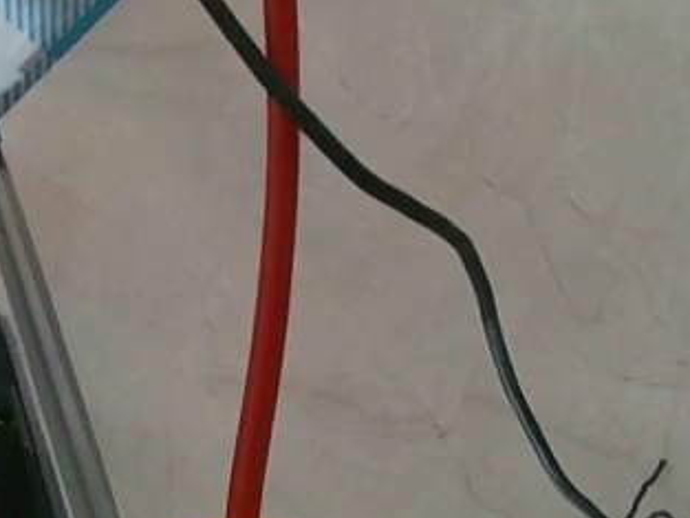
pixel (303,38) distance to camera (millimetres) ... 491
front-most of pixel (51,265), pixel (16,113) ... pixel (51,265)
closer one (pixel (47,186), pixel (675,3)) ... pixel (675,3)
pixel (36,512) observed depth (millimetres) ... 424
